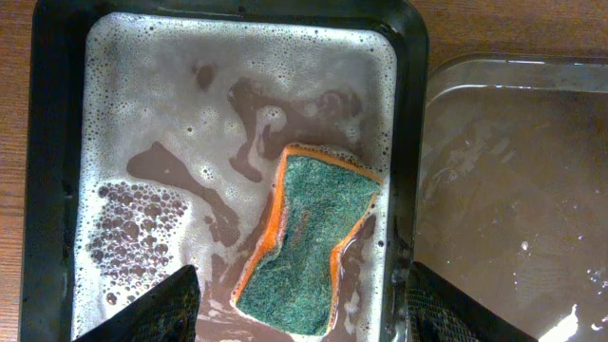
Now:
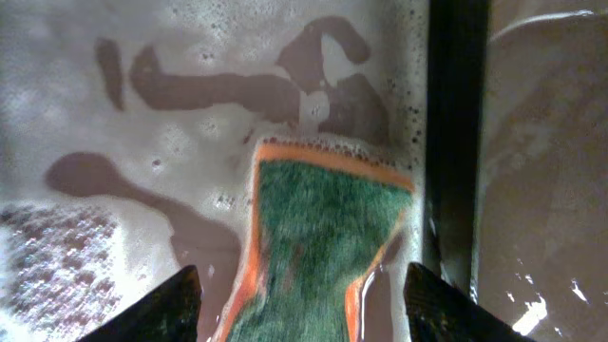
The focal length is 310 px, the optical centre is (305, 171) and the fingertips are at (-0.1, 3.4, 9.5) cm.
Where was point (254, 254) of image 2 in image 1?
[276, 218]
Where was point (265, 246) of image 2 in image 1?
[285, 211]
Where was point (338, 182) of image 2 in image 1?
[335, 172]
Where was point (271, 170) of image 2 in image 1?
[294, 160]
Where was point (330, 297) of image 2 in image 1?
[324, 247]
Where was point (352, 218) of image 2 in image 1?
[342, 195]
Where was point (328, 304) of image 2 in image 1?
[322, 251]
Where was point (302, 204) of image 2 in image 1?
[311, 185]
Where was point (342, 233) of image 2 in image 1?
[335, 204]
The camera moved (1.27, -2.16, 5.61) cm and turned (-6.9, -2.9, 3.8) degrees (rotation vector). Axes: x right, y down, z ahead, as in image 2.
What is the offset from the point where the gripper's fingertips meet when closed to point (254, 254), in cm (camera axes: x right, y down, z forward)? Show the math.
Match in image 1: (276, 218)
Lens distortion: small
With the camera's turn undone = (276, 218) rotated by (6.9, 2.9, -3.8) degrees = (294, 182)
Shift in y = 182 - 254 = -72 px
Pixels from centre = 182 - 171 = 11 px
Depth = (focal length * move down - pixels from centre * move ahead) / shift = (310 * (-2.16) - 11 * 5.61) / (-72) = (-669.6 - 61.71) / (-72) = -731.31 / (-72) = 10.2 cm
Right of the camera = (x - centre x) * depth / focal length = (254 - 305) * 10.2 / 310 = -1.7 cm
Down from the camera = (y - centre y) * depth / focal length = (254 - 171) * 10.2 / 310 = 2.7 cm
Offset = (right, down, depth) - fingertips = (-1.7, 2.7, 10.2) - (-0.1, 3.4, 9.5) = (-1.6, -0.7, 0.7) cm
Between the fingers? maybe
